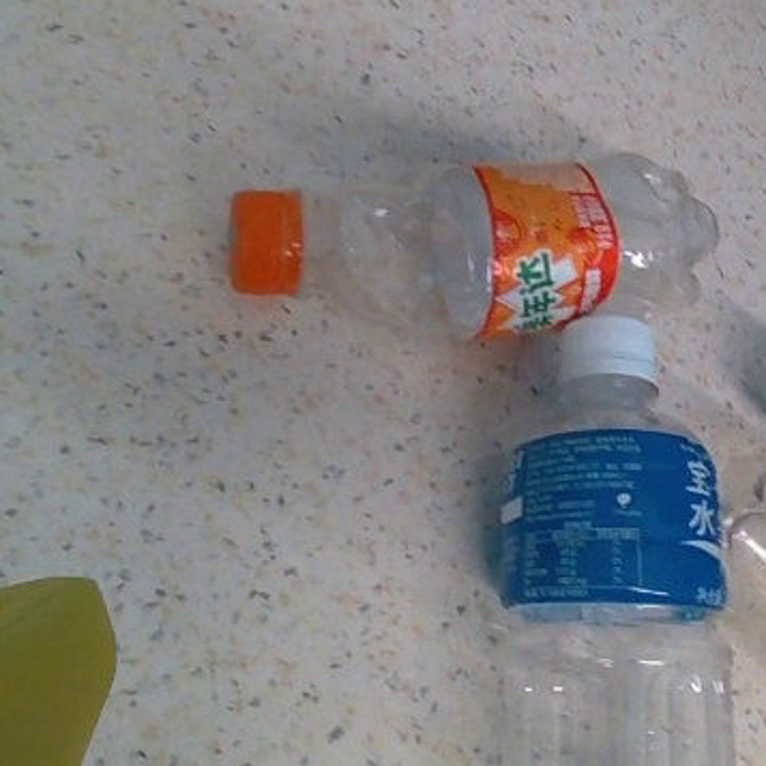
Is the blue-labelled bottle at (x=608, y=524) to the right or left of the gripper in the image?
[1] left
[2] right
2
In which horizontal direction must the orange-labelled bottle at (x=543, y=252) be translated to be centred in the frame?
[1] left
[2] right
1
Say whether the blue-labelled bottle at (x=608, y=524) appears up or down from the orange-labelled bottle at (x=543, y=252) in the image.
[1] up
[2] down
2
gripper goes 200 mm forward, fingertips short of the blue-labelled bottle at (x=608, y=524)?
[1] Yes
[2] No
2
